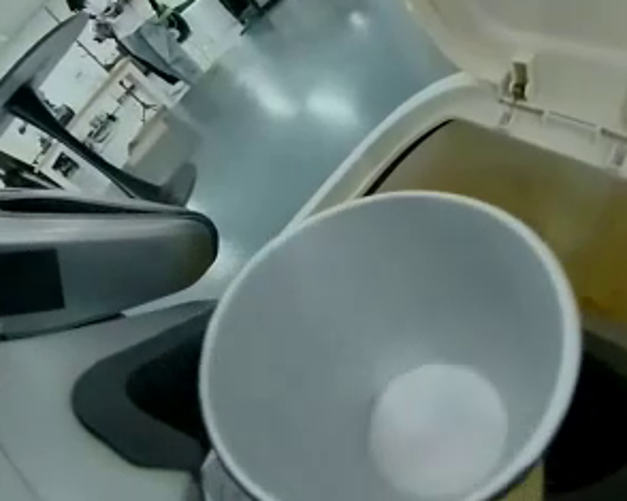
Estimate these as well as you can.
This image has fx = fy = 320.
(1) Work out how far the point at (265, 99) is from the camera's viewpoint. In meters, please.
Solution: about 1.285 m
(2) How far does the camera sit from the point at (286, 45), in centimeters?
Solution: about 146.1 cm
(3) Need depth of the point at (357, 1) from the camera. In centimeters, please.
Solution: about 125.8 cm
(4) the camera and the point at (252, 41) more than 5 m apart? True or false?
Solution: false
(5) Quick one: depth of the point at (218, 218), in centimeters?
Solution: about 105.8 cm
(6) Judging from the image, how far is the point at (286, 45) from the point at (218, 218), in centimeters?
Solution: about 103.5 cm
